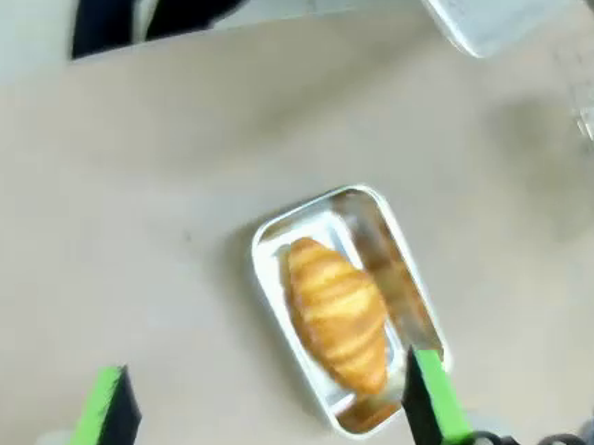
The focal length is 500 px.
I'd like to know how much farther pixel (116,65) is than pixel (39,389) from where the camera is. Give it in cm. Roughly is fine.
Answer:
7 cm
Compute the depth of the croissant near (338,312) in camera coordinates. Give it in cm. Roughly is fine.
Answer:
39 cm
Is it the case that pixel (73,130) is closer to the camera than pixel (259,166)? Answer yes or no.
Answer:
Yes
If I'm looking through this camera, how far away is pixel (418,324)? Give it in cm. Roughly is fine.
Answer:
42 cm
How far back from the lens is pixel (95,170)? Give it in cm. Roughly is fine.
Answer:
37 cm
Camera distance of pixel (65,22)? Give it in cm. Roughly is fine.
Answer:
124 cm
